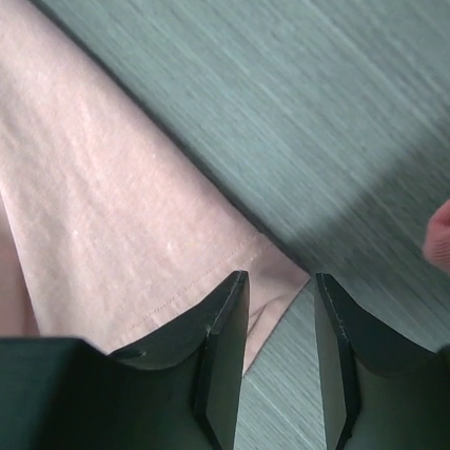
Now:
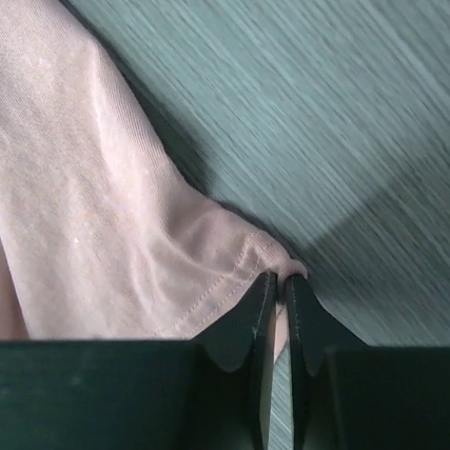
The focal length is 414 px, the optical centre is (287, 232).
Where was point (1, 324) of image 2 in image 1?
[14, 311]
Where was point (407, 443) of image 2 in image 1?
on the gripper
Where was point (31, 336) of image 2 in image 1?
[38, 323]
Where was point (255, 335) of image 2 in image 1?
on the gripper
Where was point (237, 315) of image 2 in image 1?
on the gripper
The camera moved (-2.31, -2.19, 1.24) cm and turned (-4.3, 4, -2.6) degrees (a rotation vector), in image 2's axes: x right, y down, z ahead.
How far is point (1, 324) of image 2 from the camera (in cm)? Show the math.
Same point in image 1: (14, 311)
Lens distortion: small
Corrected for the turn = (14, 311) rotated by (4.3, -4, 2.6) degrees = (-29, 269)
Parallax in y = 269 - 324 = -55 px
Pixels from centre = 269 - 232 = 37 px
Depth = (focal length · move down - pixels from centre · move ahead) / parallax = (414 · (-2.19) - 37 · 1.24) / (-55) = (-906.66 - 45.88) / (-55) = -952.54 / (-55) = 17.3 cm
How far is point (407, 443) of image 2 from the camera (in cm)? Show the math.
Same point in image 1: it moves with the camera, so can't triangulate
Depth ≈ 3.0 cm
